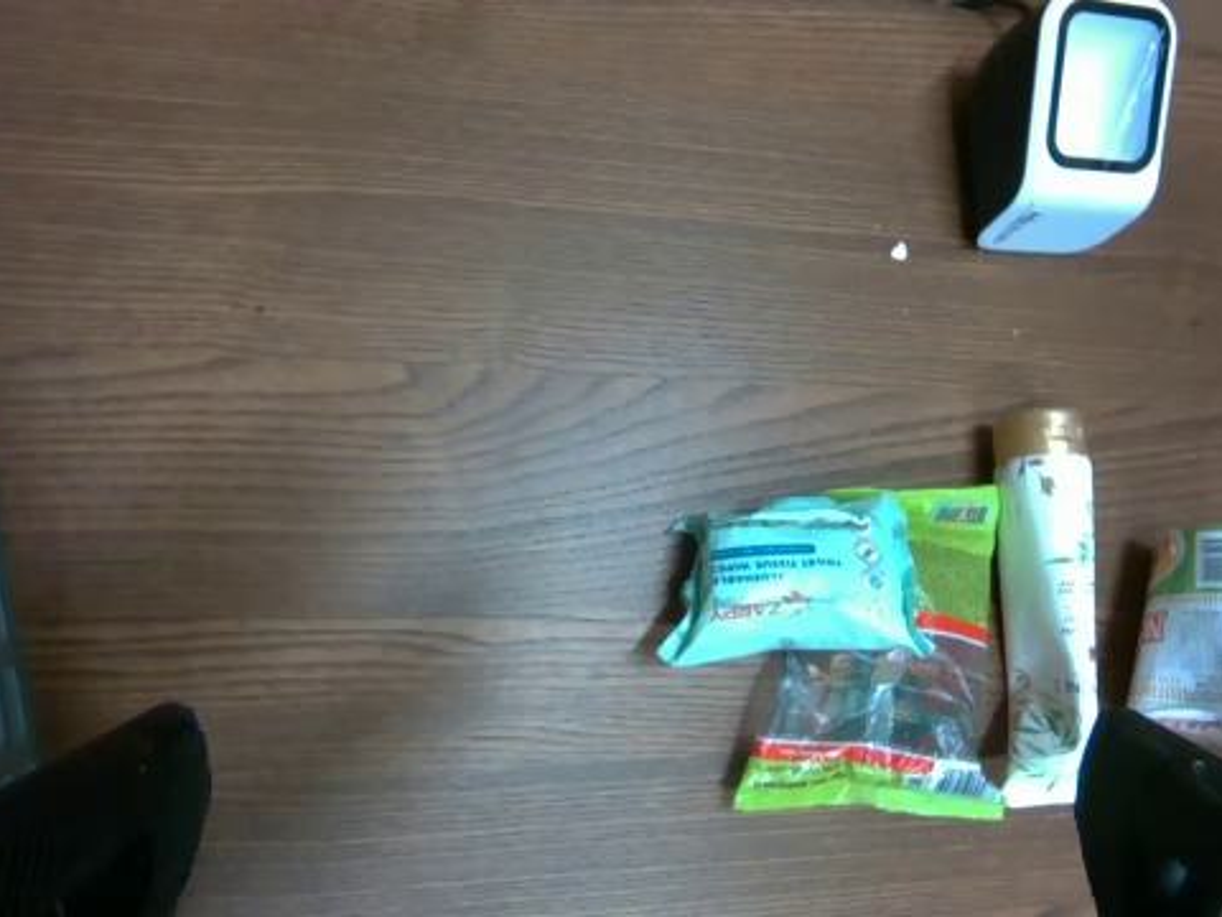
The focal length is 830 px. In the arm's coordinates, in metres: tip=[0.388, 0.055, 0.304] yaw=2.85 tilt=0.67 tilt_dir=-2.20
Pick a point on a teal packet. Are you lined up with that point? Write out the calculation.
Teal packet: at (798, 584)
Spot straight below the gripper: (460, 639)
Offset right in the picture ≈ 0.149 m
Offset up in the picture ≈ 0.027 m
Picture right, in the arm's axes = (cos(yaw), sin(yaw)) = (cos(2.85), sin(2.85)) = (-0.958, 0.287)
Picture up, in the arm's axes = (-sin(yaw), cos(yaw)) = (-0.287, -0.958)
Move = offset right × picture right + offset up × picture up = 0.149 × (-0.958, 0.287) + 0.027 × (-0.287, -0.958) = (-0.150, 0.017) m
Goal = tip + move = (0.388, 0.055) + (-0.150, 0.017) = (0.238, 0.072) m
Length of the move = √((-0.150)² + 0.017²) = 0.151 m
Lined up (within 0.02 m)? 0.151 ≥ 0.02, so no
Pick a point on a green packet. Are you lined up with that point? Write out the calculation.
Green packet: at (877, 724)
Spot straight below the gripper: (460, 639)
Offset right in the picture ≈ 0.202 m
Offset up in the picture ≈ -0.042 m
Picture right, in the arm's axes = (cos(yaw), sin(yaw)) = (cos(2.85), sin(2.85)) = (-0.958, 0.287)
Picture up, in the arm's axes = (-sin(yaw), cos(yaw)) = (-0.287, -0.958)
Move = offset right × picture right + offset up × picture up = 0.202 × (-0.958, 0.287) + (-0.042) × (-0.287, -0.958) = (-0.181, 0.098) m
Goal = tip + move = (0.388, 0.055) + (-0.181, 0.098) = (0.207, 0.153) m
Length of the move = √((-0.181)² + 0.098²) = 0.206 m
Lined up (within 0.02 m)? 0.206 ≥ 0.02, so no
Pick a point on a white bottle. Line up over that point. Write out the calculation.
White bottle: at (1047, 510)
Spot straight below the gripper: (460, 639)
Offset right in the picture ≈ 0.296 m
Offset up in the picture ≈ 0.066 m
Picture right, in the arm's axes = (cos(yaw), sin(yaw)) = (cos(2.85), sin(2.85)) = (-0.958, 0.287)
Picture up, in the arm's axes = (-sin(yaw), cos(yaw)) = (-0.287, -0.958)
Move = offset right × picture right + offset up × picture up = 0.296 × (-0.958, 0.287) + 0.066 × (-0.287, -0.958) = (-0.303, 0.022) m
Goal = tip + move = (0.388, 0.055) + (-0.303, 0.022) = (0.085, 0.077) m
Length of the move = √((-0.303)² + 0.022²) = 0.304 m
Lined up already (within 0.02 m)? 0.304 ≥ 0.02, so no
